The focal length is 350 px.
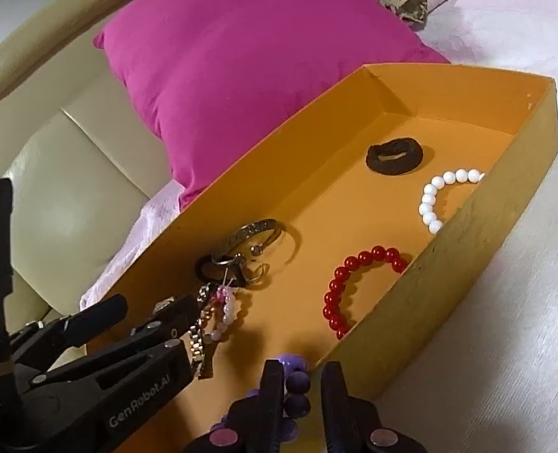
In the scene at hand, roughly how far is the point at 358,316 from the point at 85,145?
17.99 inches

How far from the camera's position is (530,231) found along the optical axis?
0.173m

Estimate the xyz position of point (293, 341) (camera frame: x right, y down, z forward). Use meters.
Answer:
(0.009, 0.070, 0.204)

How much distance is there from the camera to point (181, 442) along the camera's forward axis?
0.191 m

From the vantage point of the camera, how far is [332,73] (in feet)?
1.202

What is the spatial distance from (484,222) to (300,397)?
0.405ft

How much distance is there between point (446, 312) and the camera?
0.163 metres

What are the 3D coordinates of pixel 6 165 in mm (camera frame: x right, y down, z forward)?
(-485, -131, 479)

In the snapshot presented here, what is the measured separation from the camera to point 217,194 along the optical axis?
0.292 m

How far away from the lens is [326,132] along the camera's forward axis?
0.325 meters

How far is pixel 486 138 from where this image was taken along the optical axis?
0.805 feet

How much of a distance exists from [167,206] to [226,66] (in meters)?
0.196

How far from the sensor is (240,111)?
1.197 ft

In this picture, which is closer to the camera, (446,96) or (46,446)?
(46,446)

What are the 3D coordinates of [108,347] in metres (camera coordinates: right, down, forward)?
(-0.075, 0.050, 0.133)

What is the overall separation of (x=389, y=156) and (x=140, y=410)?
0.261 meters

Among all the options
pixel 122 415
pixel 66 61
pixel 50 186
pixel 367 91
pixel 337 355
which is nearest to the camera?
pixel 122 415

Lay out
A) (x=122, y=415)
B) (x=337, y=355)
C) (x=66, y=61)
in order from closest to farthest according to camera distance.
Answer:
(x=122, y=415), (x=337, y=355), (x=66, y=61)

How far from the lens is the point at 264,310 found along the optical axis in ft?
0.770

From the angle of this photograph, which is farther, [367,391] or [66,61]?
[66,61]

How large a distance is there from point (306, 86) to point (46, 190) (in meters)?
0.395

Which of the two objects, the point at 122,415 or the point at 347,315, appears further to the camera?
the point at 347,315

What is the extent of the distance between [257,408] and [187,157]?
341mm
